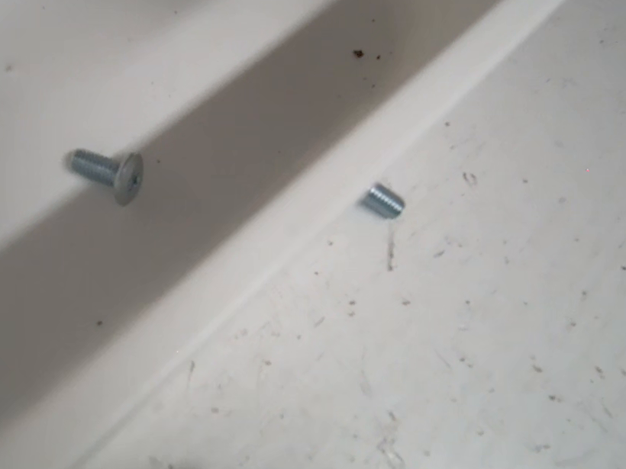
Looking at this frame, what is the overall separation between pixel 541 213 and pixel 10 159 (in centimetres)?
13.8

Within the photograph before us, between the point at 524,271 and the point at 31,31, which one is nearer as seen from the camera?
the point at 31,31

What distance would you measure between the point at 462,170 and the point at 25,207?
4.50 inches

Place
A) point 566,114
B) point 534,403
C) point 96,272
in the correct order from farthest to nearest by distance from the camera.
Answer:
1. point 566,114
2. point 534,403
3. point 96,272

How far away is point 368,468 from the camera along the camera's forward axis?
0.379ft

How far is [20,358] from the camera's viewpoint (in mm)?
95

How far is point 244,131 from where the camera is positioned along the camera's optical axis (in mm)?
133

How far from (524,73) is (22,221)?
0.493 ft

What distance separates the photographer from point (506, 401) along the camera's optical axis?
13.3 centimetres

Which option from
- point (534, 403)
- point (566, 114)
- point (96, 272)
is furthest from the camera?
point (566, 114)

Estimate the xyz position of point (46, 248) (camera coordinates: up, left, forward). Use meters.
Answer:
(-0.003, 0.060, 0.105)

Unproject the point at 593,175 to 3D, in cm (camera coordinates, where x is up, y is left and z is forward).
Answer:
(1.5, -7.4, 16.8)

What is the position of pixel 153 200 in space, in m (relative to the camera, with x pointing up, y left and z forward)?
(0.008, 0.038, 0.118)

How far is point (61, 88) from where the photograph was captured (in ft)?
0.393

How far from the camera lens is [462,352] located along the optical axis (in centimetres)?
13.4

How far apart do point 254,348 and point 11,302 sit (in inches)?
2.15

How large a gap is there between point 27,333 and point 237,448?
0.049 m

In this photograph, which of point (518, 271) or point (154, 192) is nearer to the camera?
point (154, 192)

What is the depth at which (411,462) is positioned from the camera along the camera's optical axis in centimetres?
12.0

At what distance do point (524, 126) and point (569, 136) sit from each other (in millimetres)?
14

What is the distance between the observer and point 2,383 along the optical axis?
0.303ft

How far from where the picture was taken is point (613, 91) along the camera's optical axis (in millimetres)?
184
